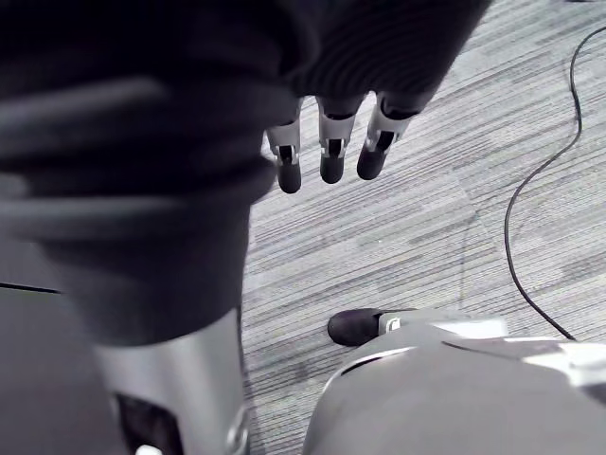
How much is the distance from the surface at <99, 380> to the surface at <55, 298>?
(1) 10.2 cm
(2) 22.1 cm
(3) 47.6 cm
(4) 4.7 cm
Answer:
1
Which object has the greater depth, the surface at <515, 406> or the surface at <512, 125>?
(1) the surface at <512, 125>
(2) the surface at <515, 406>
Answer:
1
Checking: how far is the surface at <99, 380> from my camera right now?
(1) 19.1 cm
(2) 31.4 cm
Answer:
2
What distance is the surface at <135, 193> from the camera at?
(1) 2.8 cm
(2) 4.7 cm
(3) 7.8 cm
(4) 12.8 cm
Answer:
2
